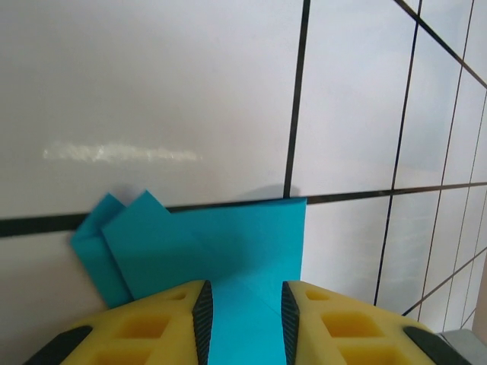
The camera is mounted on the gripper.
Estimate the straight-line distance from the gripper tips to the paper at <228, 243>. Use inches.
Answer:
Approx. 0.7 in.
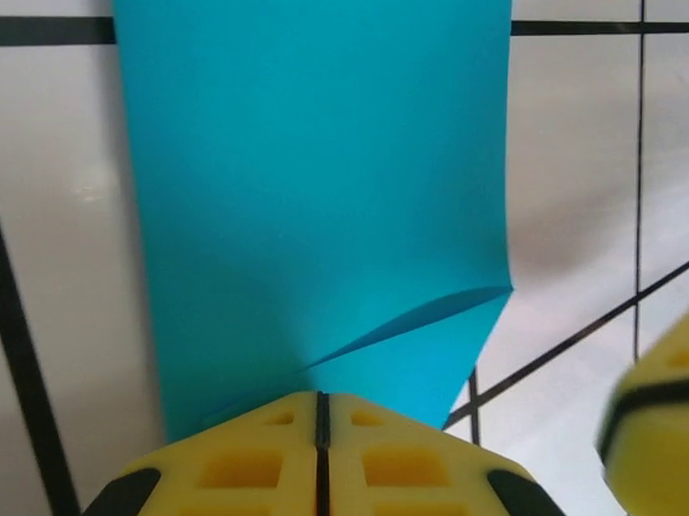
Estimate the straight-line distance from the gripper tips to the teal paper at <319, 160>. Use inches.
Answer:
Approx. 2.0 in.
